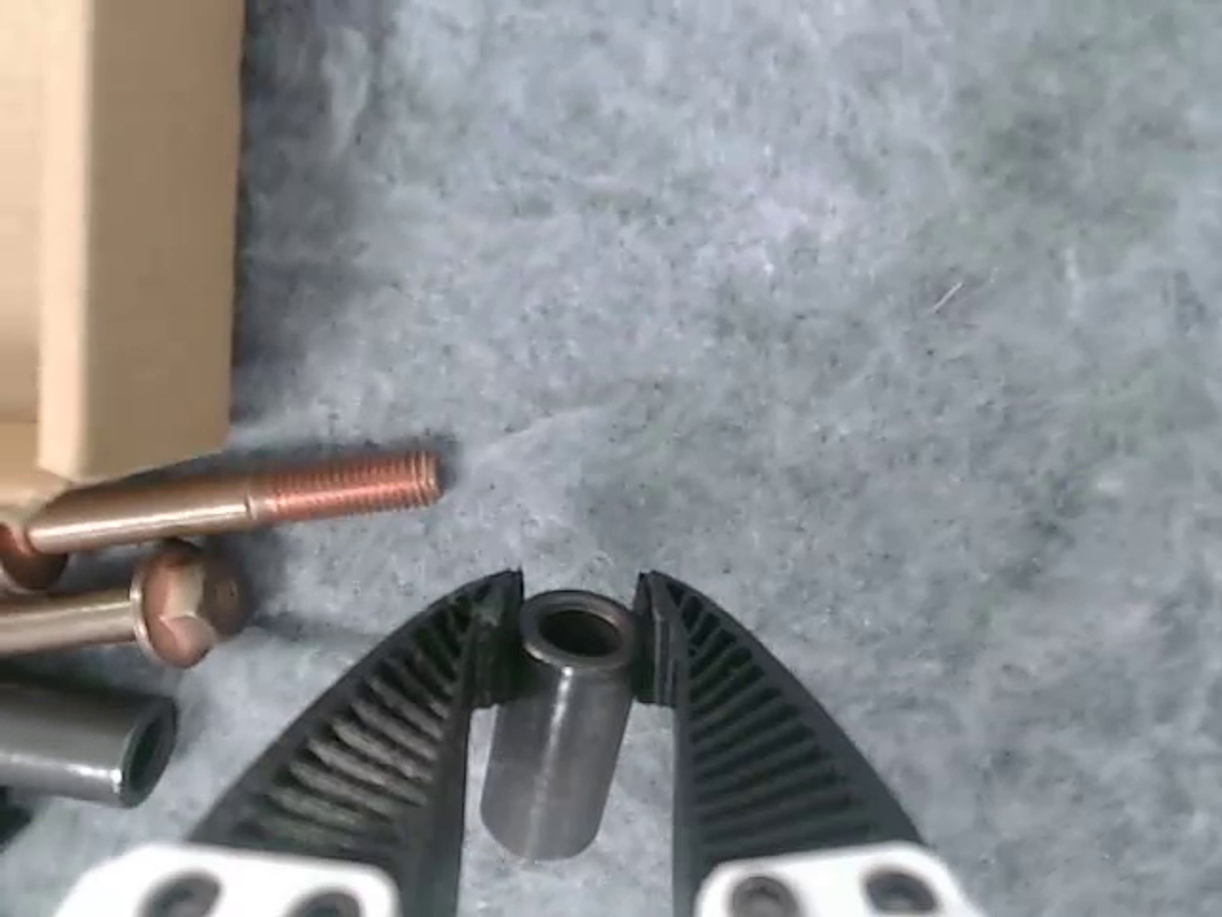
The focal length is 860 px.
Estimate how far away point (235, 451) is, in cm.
14.8
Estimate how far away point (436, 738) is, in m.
0.09
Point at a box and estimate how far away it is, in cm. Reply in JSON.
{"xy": [134, 230], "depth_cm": 10.6}
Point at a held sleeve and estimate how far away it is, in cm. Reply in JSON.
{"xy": [558, 736], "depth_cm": 11.6}
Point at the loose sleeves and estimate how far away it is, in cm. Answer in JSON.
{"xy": [77, 742], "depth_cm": 13.6}
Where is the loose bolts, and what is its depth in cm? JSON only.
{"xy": [239, 501], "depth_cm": 13.9}
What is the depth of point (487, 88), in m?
0.14
